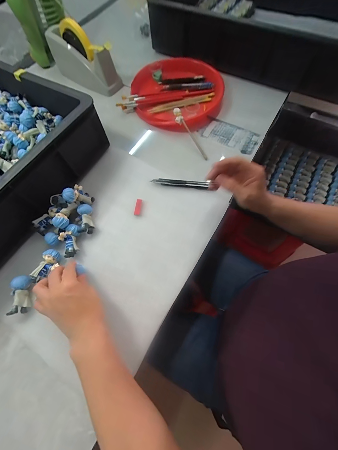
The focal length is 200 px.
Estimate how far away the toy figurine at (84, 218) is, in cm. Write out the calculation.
Edges: (84, 203), (88, 234)
Actual size: about 6.2 cm
Size in the image = sqrt((88 - 84)^2 + (234 - 203)^2) = 31 px
Distance from the camera = focal length * actual size / size in the image = 200 * 6.2 / 31 = 40.0 cm
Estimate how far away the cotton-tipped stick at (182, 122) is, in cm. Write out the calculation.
Edges: (175, 107), (205, 160)
Actual size: about 14.6 cm
Size in the image = sqrt((205 - 175)^2 + (160 - 107)^2) = 61 px
Distance from the camera = focal length * actual size / size in the image = 200 * 14.6 / 61 = 47.9 cm
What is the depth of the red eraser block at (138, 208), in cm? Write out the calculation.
Edges: (140, 199), (136, 216)
Actual size: about 3.6 cm
Size in the image = sqrt((140 - 136)^2 + (216 - 199)^2) = 17 px
Distance from the camera = focal length * actual size / size in the image = 200 * 3.6 / 17 = 42.4 cm
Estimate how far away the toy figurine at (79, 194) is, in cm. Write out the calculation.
Edges: (62, 196), (94, 198)
Actual size: about 6.5 cm
Size in the image = sqrt((94 - 62)^2 + (198 - 196)^2) = 32 px
Distance from the camera = focal length * actual size / size in the image = 200 * 6.5 / 32 = 40.6 cm
